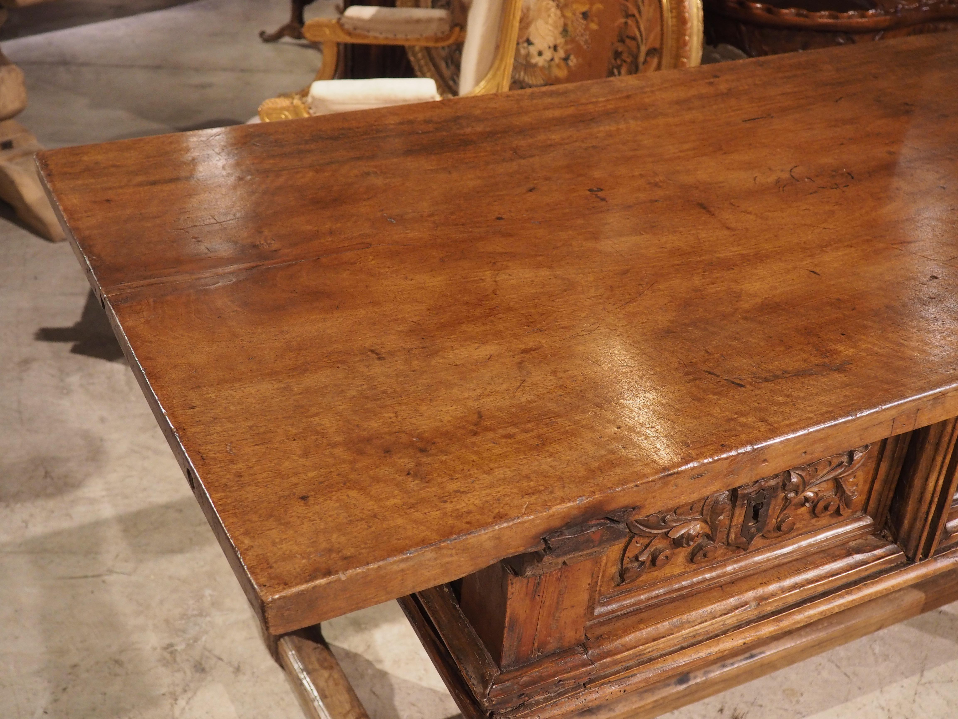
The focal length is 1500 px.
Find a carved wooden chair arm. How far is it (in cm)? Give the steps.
Pixel: (385, 28)
Edges: (303, 26), (464, 30)
Size in pixels = √((464 - 303)² + (30 - 26)²) = 161 px
Actual size ≈ 32.9 cm
Depth = focal length × actual size / size in pixels = 1500 × 32.9 / 161 = 306.5 cm
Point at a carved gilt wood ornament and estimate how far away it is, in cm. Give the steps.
Pixel: (741, 516)
Edges: (623, 558), (870, 447)
Size in pixels = √((870 - 623)² + (558 - 447)²) = 271 px
Actual size ≈ 37.1 cm
Depth = focal length × actual size / size in pixels = 1500 × 37.1 / 271 = 205.4 cm
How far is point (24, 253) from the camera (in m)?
3.362
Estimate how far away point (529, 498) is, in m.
1.781
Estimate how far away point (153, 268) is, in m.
2.013
